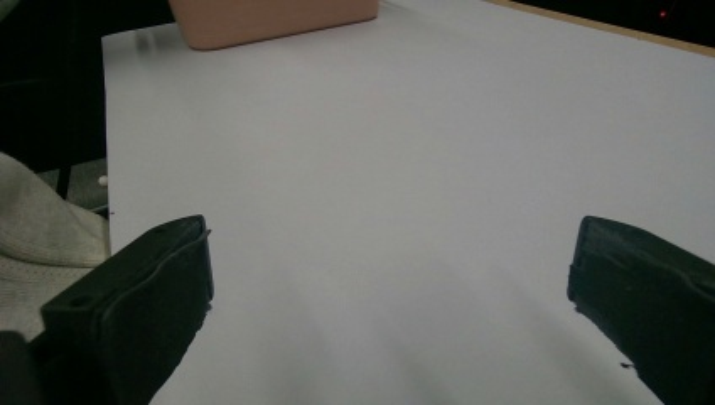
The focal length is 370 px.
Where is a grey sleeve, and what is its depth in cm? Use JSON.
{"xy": [37, 228], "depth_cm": 21.9}
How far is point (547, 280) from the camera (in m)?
0.165
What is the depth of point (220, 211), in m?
0.203
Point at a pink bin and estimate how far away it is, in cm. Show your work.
Location: (272, 19)
Opposite edges: (177, 25), (348, 25)
Apparent size = 348 - 177 = 171 px
Actual size ≈ 19.7 cm
Distance = focal length · actual size / apparent size = 370 · 19.7 / 171 = 42.6 cm
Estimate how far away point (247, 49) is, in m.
0.401
